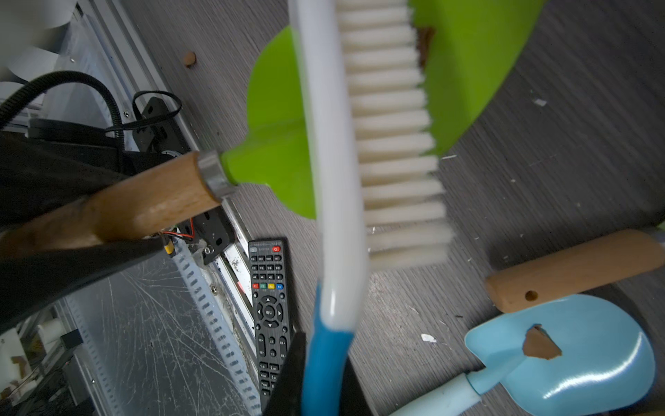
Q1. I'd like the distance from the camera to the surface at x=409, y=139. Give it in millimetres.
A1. Maybe 62 millimetres.

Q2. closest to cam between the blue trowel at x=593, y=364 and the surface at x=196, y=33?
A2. The blue trowel at x=593, y=364 is in front.

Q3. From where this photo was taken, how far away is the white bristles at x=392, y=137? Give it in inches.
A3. Looks like 2.5 inches.

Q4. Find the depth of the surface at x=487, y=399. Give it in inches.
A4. 7.1 inches.

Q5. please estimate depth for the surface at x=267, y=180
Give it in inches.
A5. It's 3.7 inches away.

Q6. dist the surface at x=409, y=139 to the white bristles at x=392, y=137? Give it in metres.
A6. Around 0.005 metres, point to point.

